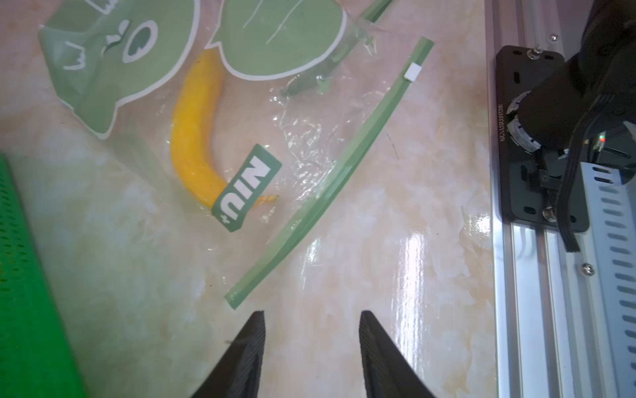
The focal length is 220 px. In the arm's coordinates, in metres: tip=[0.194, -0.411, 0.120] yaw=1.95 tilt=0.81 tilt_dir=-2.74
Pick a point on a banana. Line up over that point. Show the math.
Banana: at (194, 138)
Where the gripper would land: (319, 299)
Error right in the picture: about -0.116 m
Error up in the picture: about 0.135 m
Picture right, in the arm's axes = (cos(yaw), sin(yaw)) = (cos(1.95), sin(1.95)) = (-0.370, 0.929)
Picture up, in the arm's axes = (-sin(yaw), cos(yaw)) = (-0.929, -0.370)
Move = error right * picture right + error up * picture up = -0.116 * (-0.370, 0.929) + 0.135 * (-0.929, -0.370) = (-0.082, -0.158) m
New position = tip + move = (0.194, -0.411) + (-0.082, -0.158) = (0.112, -0.569) m
Length of the move = sqrt((-0.082)^2 + (-0.158)^2) = 0.178 m
Lined up before the move (within 0.02 m)? 0.178 >= 0.02, so no
